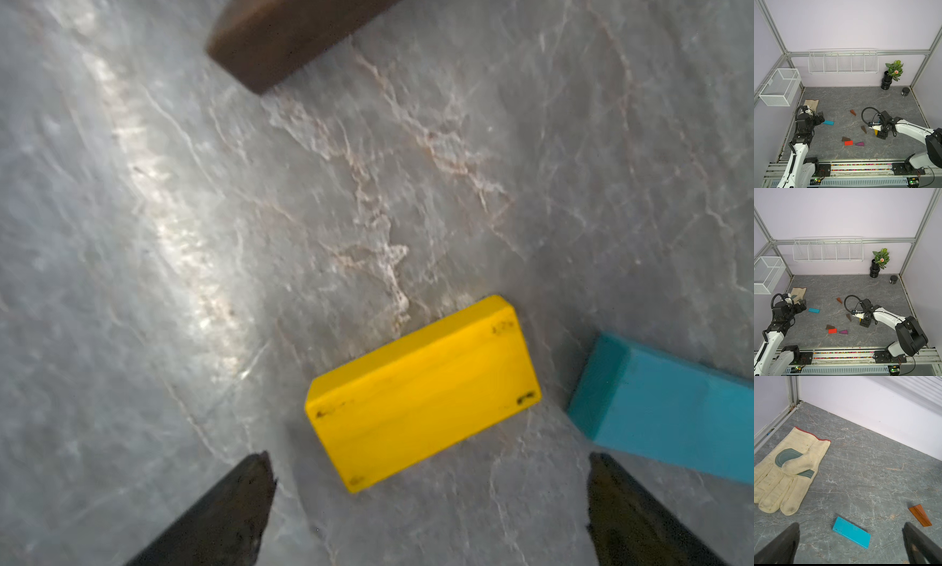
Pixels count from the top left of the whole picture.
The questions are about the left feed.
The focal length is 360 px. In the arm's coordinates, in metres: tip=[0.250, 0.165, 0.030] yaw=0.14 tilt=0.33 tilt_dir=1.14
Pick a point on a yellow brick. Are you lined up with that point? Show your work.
Yellow brick: at (421, 394)
Going straight down, the gripper lands at: (420, 468)
Gap right in the image: about 0.000 m
Gap up in the image: about 0.021 m
Image right, in the arm's axes = (cos(yaw), sin(yaw)) = (cos(0.14), sin(0.14)) = (0.990, 0.140)
Image up, in the arm's axes = (-sin(yaw), cos(yaw)) = (-0.140, 0.990)
Move = gap right * image right + gap up * image up = 0.000 * (0.990, 0.140) + 0.021 * (-0.140, 0.990) = (-0.003, 0.021) m
Target = tip + move = (0.250, 0.165) + (-0.003, 0.021) = (0.247, 0.186) m
Distance to move = sqrt((-0.003)^2 + 0.021^2) = 0.021 m
Lined up (within 0.02 m)? 0.021 >= 0.02, so no
